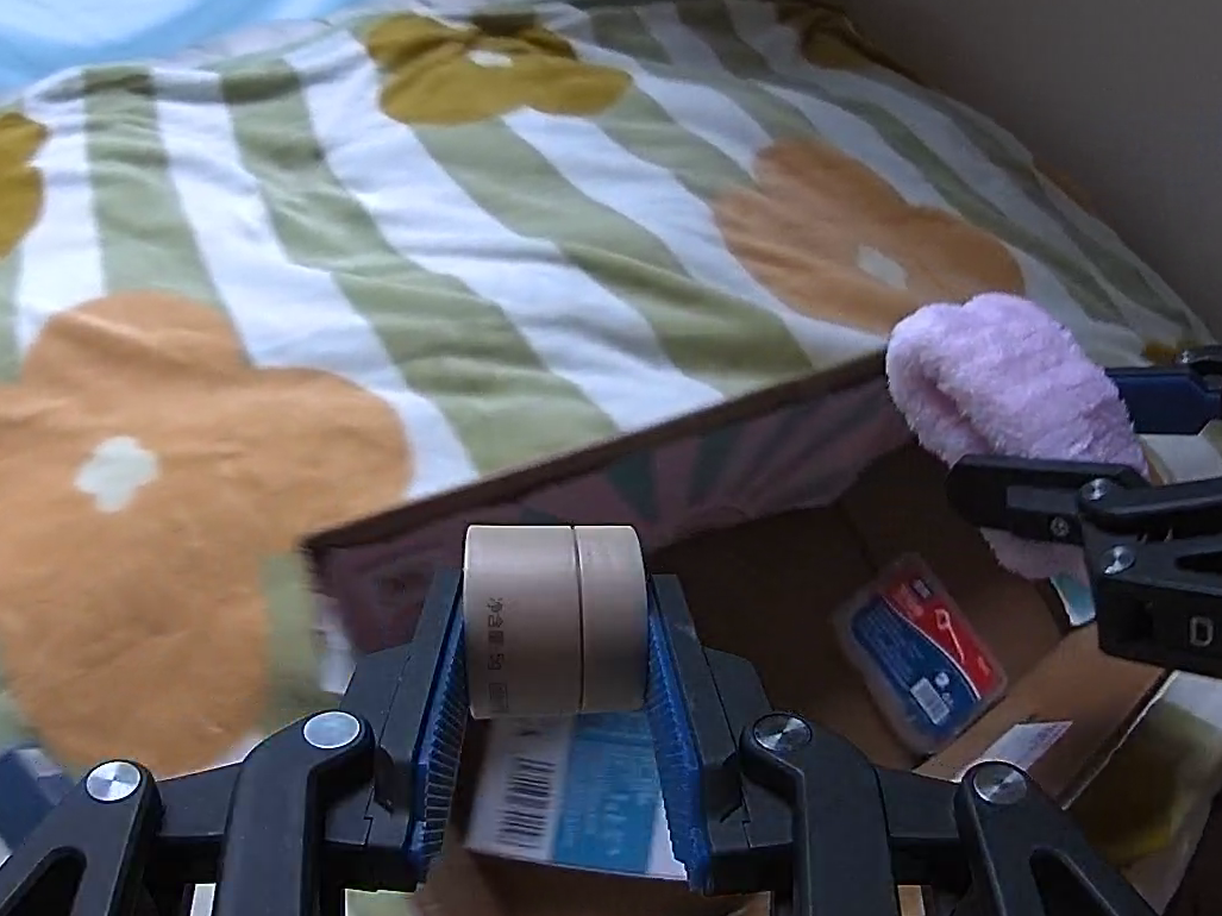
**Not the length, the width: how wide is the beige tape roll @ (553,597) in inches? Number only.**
1.1

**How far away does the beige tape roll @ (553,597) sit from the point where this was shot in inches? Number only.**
4.3

